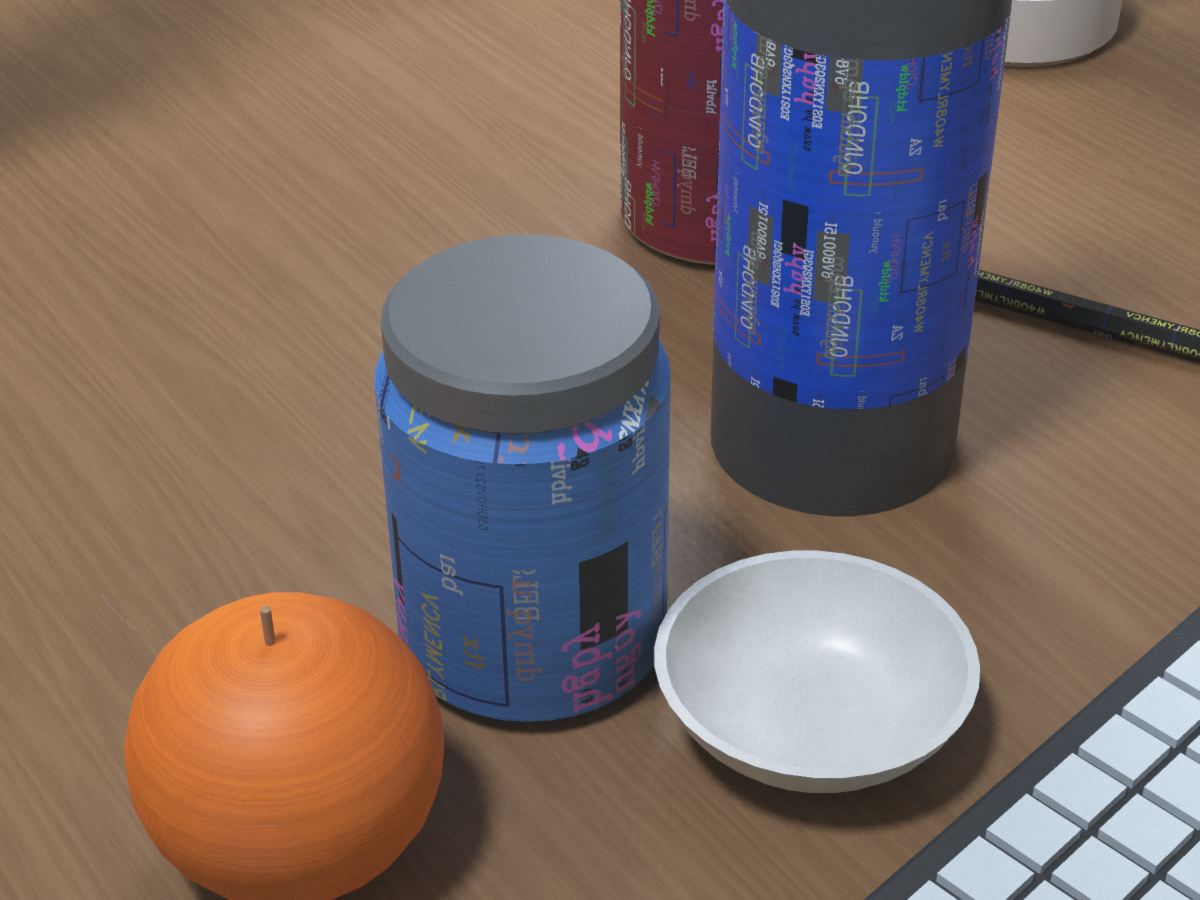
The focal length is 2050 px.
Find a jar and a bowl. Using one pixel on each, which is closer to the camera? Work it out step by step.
Jar: pixel (526, 473), depth ≈ 48.3 cm
Bowl: pixel (816, 669), depth ≈ 55.2 cm
Depths: 48.3 < 55.2
Closer to the camera: jar
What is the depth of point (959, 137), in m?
0.54
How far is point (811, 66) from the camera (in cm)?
52.1
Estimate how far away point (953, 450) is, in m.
0.62
